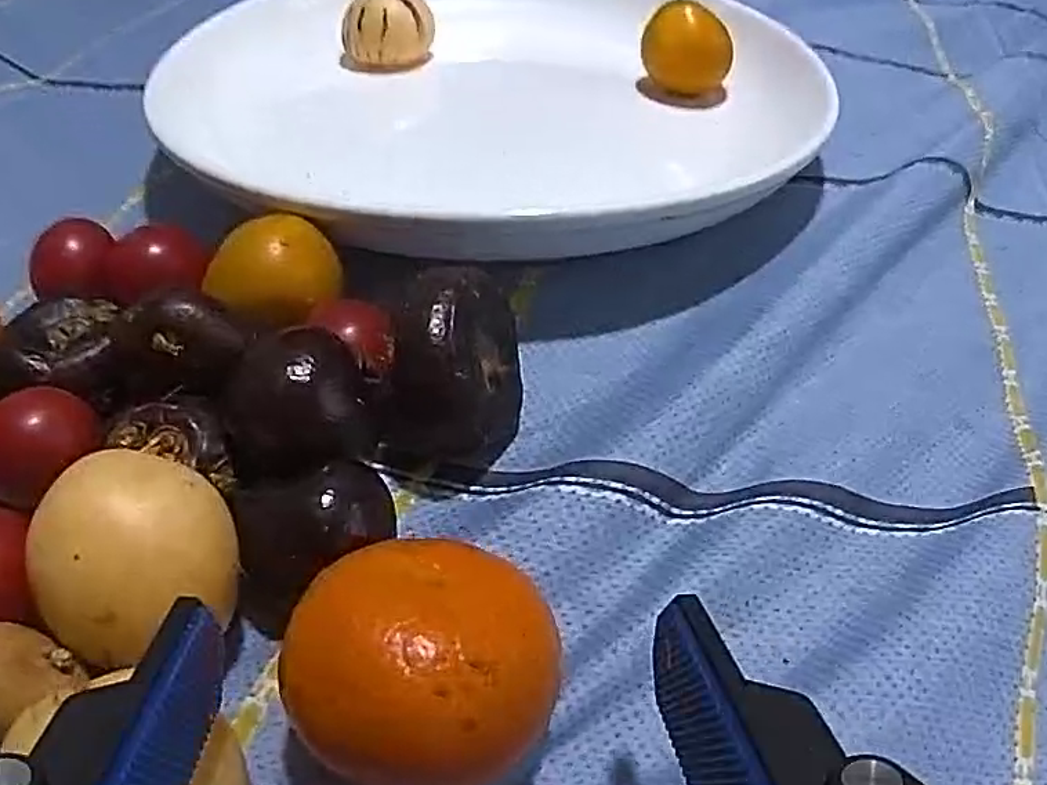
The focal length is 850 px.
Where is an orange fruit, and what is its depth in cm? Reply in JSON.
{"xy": [417, 679], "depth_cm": 12.0}
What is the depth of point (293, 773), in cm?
14.0
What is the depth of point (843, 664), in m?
0.147
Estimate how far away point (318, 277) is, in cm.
21.3
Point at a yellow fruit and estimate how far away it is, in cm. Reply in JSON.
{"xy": [685, 43], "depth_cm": 30.3}
